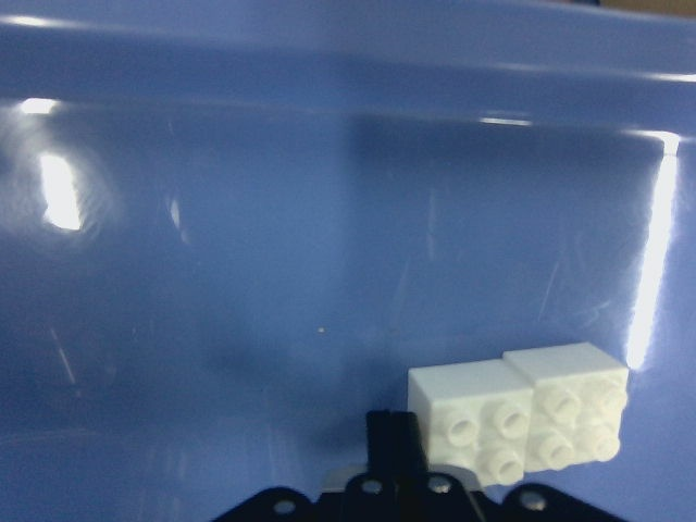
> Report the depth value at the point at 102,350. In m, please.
0.132 meters.
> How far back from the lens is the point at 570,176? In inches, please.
5.9 inches.
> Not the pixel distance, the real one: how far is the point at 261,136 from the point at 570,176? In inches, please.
3.6 inches.
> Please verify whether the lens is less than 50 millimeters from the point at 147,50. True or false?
False.
